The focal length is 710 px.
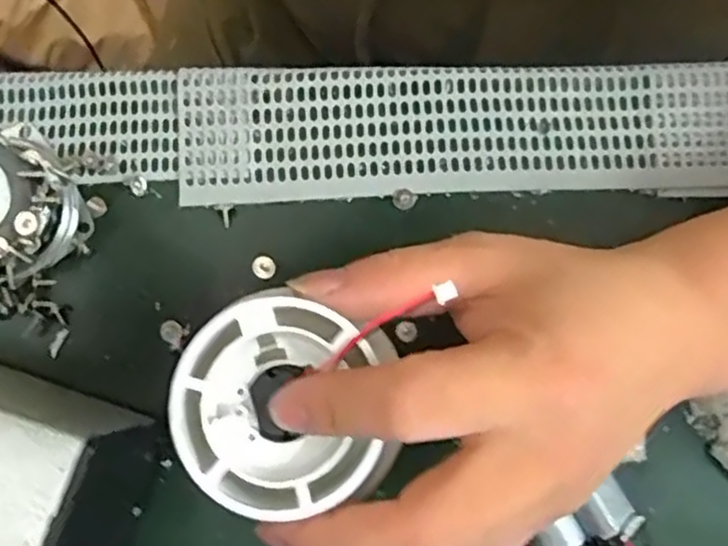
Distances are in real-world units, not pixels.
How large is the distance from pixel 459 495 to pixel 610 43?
0.236 meters

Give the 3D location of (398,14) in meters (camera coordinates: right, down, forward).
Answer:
(0.016, -0.124, 0.333)

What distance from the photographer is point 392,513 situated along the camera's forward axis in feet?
0.570

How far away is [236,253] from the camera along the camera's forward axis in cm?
26.9

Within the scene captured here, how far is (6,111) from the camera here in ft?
0.893

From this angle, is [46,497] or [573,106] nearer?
[46,497]

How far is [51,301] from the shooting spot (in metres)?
0.263

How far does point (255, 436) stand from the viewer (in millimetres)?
189

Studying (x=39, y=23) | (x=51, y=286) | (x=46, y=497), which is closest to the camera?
(x=46, y=497)

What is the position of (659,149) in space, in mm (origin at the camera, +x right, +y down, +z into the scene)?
(115, -48, 275)

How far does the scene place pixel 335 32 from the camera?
35.5cm

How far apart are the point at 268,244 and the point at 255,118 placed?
0.050 metres

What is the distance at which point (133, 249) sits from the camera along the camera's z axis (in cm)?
26.7

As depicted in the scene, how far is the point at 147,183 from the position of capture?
0.271 m

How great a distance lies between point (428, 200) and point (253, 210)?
2.66 inches

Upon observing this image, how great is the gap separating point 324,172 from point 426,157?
0.131 ft

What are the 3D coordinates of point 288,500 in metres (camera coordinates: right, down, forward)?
(-0.019, 0.056, 0.178)

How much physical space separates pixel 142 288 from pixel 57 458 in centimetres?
9.3

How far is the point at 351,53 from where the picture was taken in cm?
35.9

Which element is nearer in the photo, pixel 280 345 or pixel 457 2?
pixel 280 345

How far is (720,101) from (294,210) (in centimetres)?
17.1

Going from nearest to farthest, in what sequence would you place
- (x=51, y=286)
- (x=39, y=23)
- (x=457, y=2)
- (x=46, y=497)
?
(x=46, y=497), (x=51, y=286), (x=457, y=2), (x=39, y=23)
